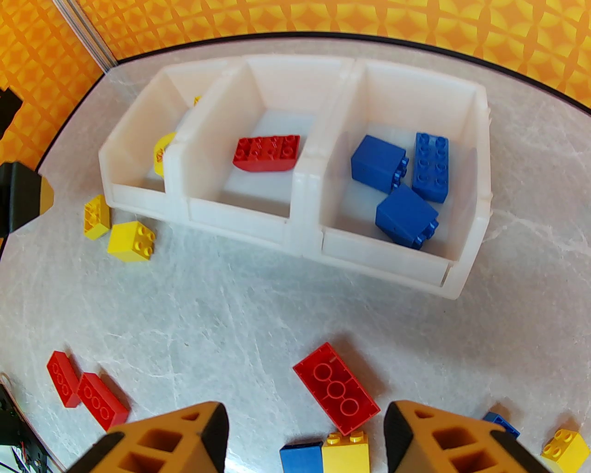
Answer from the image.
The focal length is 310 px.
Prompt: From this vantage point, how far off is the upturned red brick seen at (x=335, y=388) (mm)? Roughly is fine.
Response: 204 mm.

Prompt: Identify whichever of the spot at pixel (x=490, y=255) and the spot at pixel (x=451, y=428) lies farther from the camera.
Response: The spot at pixel (x=490, y=255).

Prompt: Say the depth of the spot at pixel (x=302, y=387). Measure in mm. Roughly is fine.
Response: 226 mm.

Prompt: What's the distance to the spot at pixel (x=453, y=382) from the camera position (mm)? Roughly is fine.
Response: 202 mm.

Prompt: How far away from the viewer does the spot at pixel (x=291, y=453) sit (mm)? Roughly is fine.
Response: 194 mm.

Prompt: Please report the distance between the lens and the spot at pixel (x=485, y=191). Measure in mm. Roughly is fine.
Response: 170 mm.

